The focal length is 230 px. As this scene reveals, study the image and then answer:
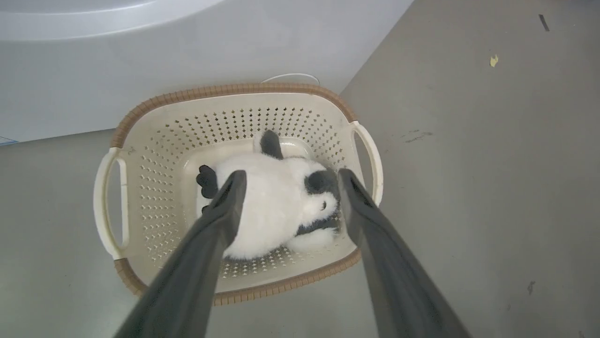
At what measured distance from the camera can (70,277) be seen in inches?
13.30

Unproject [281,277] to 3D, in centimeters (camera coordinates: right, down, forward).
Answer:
(-1.6, 12.7, 25.4)

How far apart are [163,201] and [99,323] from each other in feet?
0.721

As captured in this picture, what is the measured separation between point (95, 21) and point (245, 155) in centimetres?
19.8

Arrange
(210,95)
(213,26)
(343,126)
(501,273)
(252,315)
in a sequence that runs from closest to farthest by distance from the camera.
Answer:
(213,26) → (210,95) → (343,126) → (252,315) → (501,273)

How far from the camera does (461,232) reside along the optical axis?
466 millimetres

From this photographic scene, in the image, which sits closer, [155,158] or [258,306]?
[155,158]

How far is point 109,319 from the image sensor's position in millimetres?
337

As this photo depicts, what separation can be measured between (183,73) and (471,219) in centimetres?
59.3

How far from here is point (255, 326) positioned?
14.54 inches

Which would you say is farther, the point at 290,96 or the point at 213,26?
the point at 290,96

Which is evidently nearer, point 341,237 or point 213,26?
point 213,26

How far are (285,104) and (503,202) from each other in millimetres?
547

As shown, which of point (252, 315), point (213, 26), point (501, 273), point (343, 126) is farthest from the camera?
point (501, 273)

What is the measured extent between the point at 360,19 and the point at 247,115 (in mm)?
190

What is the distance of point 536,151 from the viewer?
0.552 metres

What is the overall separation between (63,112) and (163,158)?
130 mm

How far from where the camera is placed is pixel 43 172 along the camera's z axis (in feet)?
1.168

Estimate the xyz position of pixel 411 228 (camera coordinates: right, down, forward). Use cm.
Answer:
(23.0, 13.0, 44.8)

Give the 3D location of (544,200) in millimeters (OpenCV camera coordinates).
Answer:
(607, 91, 521)

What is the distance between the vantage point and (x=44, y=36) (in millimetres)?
173

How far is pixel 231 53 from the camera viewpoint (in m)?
0.244

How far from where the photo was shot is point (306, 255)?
1.031ft
